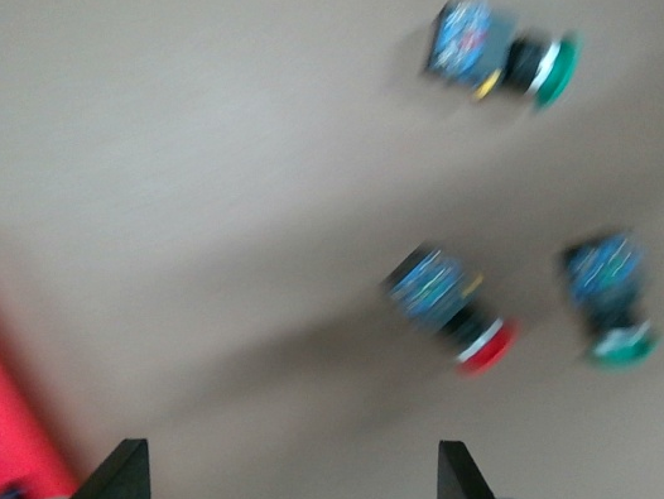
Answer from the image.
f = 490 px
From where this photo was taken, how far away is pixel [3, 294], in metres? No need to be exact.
About 0.28 m from the camera.
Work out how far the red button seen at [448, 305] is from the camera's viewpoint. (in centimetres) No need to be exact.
About 28 cm.
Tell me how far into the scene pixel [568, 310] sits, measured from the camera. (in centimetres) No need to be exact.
Estimated at 32 cm.
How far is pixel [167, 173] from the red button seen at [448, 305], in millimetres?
approx 181 mm
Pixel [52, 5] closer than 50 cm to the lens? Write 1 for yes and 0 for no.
1
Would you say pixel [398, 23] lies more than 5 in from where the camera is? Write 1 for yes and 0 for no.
1
